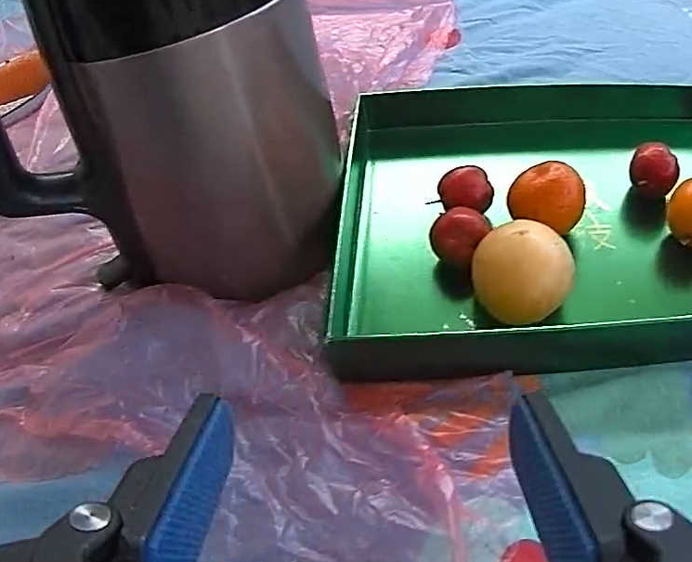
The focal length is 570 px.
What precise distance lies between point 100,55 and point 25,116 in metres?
0.408

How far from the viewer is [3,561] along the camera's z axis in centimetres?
7.0

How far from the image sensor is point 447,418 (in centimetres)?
23.8

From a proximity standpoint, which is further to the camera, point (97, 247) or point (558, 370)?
point (97, 247)

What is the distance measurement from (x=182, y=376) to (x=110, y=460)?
0.056 meters

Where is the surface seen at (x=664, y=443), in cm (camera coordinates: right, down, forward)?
(13.8, 7.3, 21.6)

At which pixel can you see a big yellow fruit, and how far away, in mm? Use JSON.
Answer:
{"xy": [523, 271], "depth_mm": 255}

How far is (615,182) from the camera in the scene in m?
0.334

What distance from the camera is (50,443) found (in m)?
0.256

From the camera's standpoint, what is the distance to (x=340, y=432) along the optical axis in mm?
235

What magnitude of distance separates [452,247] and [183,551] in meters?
0.232

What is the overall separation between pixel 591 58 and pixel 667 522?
477 millimetres

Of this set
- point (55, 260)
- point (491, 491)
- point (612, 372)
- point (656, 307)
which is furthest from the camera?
point (55, 260)

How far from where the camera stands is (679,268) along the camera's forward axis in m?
0.279

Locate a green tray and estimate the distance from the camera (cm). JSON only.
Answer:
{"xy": [602, 348], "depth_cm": 24.0}

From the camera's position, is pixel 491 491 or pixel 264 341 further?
pixel 264 341

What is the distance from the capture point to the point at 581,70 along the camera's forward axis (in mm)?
436

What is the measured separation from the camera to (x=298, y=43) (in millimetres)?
258

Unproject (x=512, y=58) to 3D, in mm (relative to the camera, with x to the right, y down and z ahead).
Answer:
(144, -194, 458)
